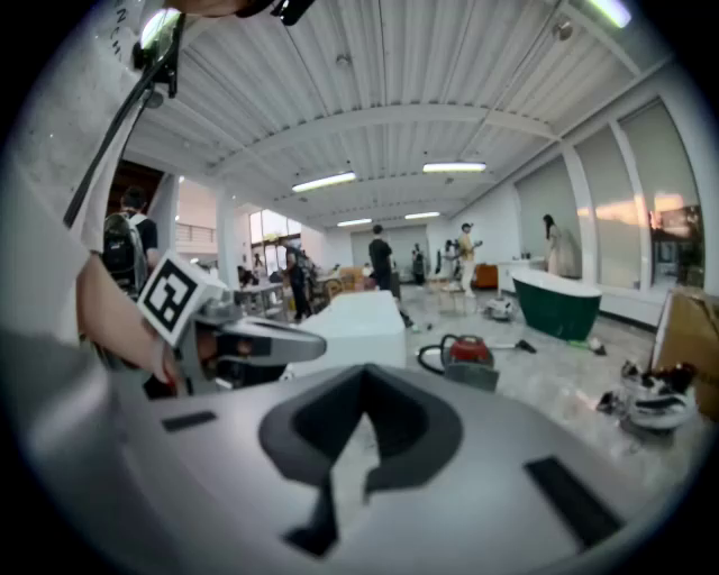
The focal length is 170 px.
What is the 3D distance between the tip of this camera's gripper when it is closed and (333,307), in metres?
1.714

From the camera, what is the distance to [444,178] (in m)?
3.366

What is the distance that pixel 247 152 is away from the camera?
1678 millimetres

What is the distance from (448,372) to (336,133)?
10.200 ft

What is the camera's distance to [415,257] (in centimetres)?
589.0

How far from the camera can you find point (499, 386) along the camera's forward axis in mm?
920

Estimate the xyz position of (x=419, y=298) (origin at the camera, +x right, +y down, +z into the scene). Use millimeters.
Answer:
(1424, 384, 4224)

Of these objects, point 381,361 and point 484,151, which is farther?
point 484,151

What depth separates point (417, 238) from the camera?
5.877m

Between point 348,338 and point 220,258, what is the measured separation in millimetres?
2906

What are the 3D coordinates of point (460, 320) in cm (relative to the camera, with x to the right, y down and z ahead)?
(144.9, 56.7, 232.9)

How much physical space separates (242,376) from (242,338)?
0.058m

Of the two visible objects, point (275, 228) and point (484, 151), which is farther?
point (275, 228)

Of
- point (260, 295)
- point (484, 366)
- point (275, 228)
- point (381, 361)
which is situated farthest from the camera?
point (275, 228)

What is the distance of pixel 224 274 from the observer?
2.411 m

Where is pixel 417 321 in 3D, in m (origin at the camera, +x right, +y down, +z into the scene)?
(0.847, 0.617, 2.599)

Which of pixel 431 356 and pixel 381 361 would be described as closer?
pixel 381 361

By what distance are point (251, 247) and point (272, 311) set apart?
14.695ft

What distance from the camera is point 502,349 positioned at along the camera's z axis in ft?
4.431

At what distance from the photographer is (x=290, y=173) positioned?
2.833 meters

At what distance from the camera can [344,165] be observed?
2891mm

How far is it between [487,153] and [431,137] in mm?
1287

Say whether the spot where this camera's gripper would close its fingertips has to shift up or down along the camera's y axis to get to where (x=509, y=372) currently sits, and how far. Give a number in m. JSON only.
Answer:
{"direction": "down", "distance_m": 0.672}

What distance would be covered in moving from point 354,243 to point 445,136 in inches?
171.51

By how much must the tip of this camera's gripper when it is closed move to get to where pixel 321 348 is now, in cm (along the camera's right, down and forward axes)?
(-3.7, 1.4, 5.7)

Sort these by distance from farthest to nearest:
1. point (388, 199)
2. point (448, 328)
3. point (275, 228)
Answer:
1. point (275, 228)
2. point (388, 199)
3. point (448, 328)

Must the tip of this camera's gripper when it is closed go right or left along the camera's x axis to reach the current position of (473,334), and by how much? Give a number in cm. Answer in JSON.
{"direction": "right", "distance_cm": 135.8}
